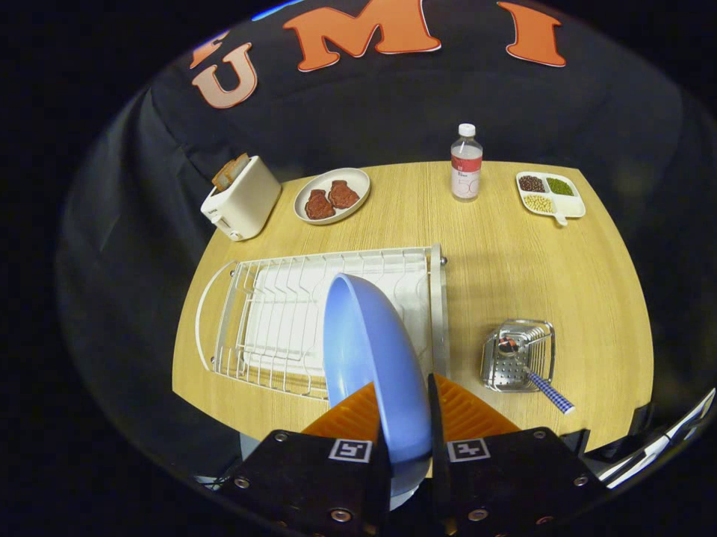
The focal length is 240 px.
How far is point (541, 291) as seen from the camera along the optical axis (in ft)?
1.026

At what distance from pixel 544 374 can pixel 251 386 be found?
0.511 meters

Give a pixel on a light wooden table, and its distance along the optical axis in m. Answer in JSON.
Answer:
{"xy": [522, 276], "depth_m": 0.339}

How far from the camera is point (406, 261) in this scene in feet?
1.333

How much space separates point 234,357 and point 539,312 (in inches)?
22.77

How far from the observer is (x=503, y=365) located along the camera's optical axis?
0.845ft

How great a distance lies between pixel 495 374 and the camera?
0.826 ft

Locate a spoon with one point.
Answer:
(538,380)

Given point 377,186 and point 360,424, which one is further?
point 377,186

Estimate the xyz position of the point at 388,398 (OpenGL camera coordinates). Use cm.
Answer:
(0.9, -5.8, -8.2)

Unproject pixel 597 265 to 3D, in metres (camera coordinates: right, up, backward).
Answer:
(0.424, 0.012, -0.285)

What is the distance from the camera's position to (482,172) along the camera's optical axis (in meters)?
0.482

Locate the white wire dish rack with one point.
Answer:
(275, 313)

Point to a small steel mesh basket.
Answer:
(518, 357)

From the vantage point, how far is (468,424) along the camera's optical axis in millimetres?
72

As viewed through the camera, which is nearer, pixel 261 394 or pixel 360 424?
pixel 360 424

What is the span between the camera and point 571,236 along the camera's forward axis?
33.1cm

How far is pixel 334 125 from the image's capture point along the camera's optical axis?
573mm

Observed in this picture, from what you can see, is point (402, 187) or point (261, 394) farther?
point (402, 187)

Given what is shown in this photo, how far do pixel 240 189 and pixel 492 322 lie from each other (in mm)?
610

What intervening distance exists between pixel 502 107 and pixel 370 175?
0.398m
